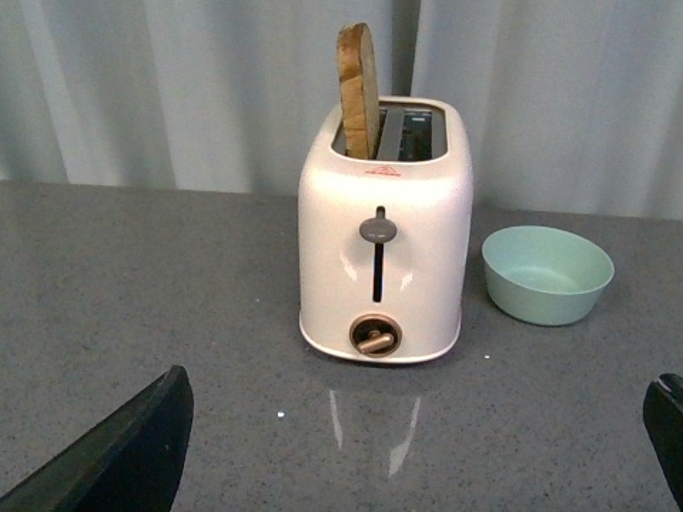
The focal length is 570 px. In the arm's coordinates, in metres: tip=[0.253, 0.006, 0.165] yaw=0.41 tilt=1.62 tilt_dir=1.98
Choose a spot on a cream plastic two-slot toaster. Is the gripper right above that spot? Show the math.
Cream plastic two-slot toaster: at (384, 220)
Where the gripper would land: below the image
Offset right in the image ≈ 0.009 m
Offset up in the image ≈ 0.259 m
Image right, in the arm's axes = (cos(yaw), sin(yaw)) = (cos(0.41), sin(0.41)) = (0.917, 0.399)
Image up, in the arm's axes = (-sin(yaw), cos(yaw)) = (-0.399, 0.917)
Move = offset right · image right + offset up · image up = 0.009 · (0.917, 0.399) + 0.259 · (-0.399, 0.917) = (-0.095, 0.241) m
New position = tip + move = (0.253, 0.006) + (-0.095, 0.241) = (0.158, 0.247) m
Length of the move = √((-0.095)² + 0.241²) = 0.259 m
Lined up (within 0.02 m)? 0.259 ≥ 0.02, so no
